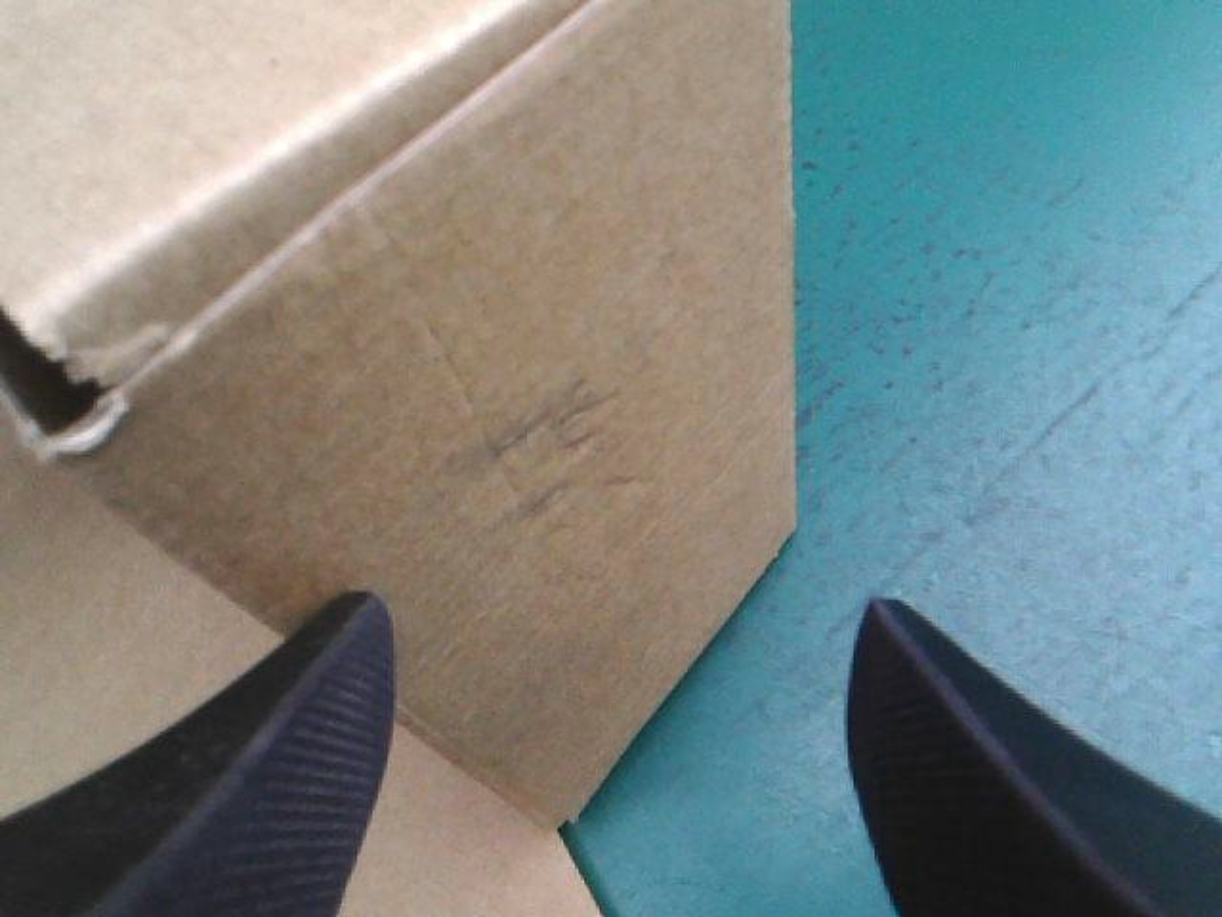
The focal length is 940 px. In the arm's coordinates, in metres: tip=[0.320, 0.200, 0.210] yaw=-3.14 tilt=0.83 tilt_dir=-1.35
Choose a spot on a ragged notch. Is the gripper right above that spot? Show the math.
Ragged notch: at (77, 409)
Spot straight below the gripper: (732, 764)
Offset right in the picture ≈ -0.034 m
Offset up in the picture ≈ 0.011 m
Picture right, in the arm's axes = (cos(yaw), sin(yaw)) = (cos(-3.14), sin(-3.14)) = (-1.000, -0.002)
Picture up, in the arm's axes = (-sin(yaw), cos(yaw)) = (0.002, -1.000)
Move = offset right · picture right + offset up · picture up = -0.034 · (-1.000, -0.002) + 0.011 · (0.002, -1.000) = (0.034, -0.011) m
Target = tip + move = (0.320, 0.200) + (0.034, -0.011) = (0.354, 0.189) m
Distance to move = √(0.034² + (-0.011)²) = 0.036 m
Lined up (within 0.02 m)? 0.036 ≥ 0.02, so no
